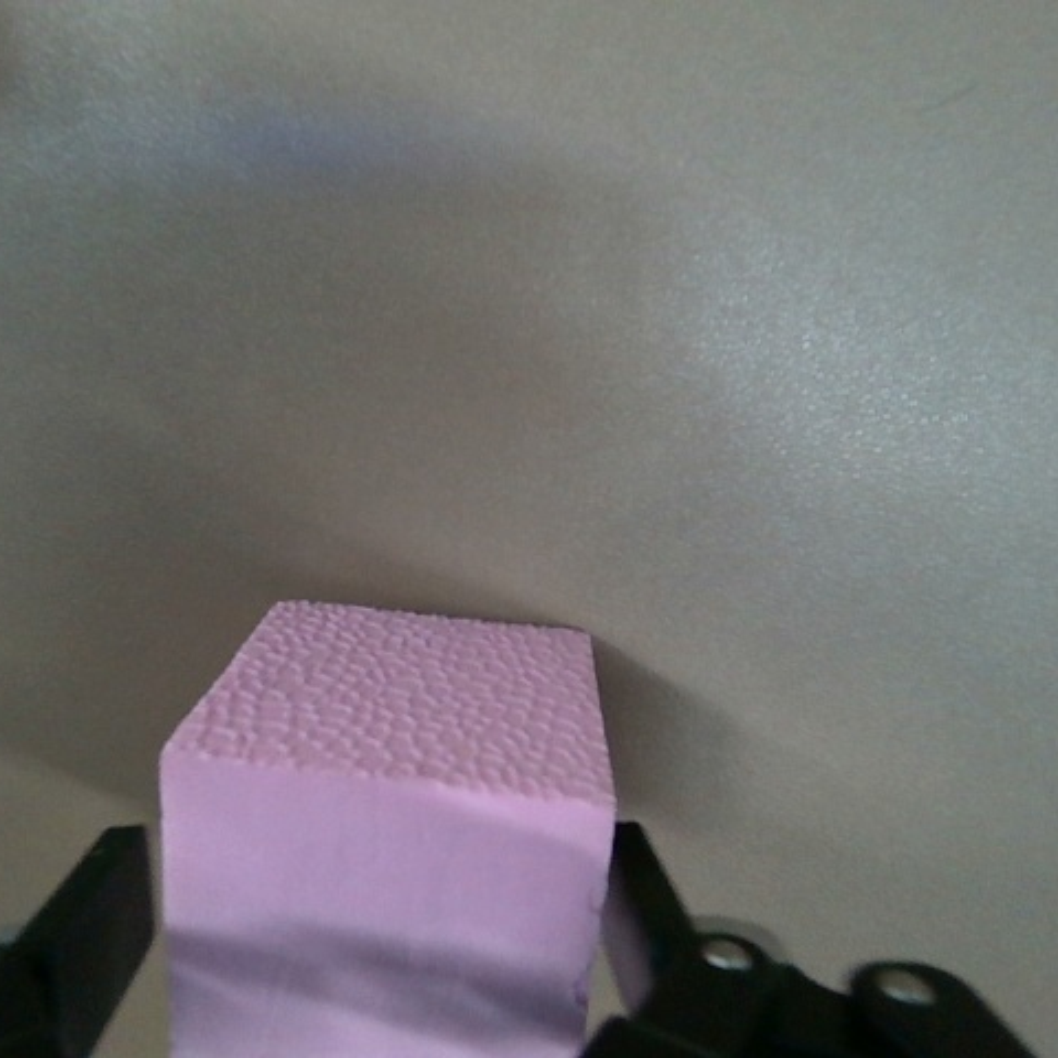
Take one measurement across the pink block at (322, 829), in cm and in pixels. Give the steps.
True span ~ 5.7 cm
Edges: (164, 829), (611, 829)
Apparent span = 611 - 164 = 447 px
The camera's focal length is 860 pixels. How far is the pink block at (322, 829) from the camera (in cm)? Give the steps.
Depth = focal length * true span / apparent span = 860 * 5.7 / 447 = 11.0 cm
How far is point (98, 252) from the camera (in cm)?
15.1
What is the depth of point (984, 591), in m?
0.149
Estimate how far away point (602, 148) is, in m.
0.137
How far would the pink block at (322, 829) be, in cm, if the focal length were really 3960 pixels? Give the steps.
Depth = focal length * true span / apparent span = 3960 * 5.7 / 447 = 50.5 cm
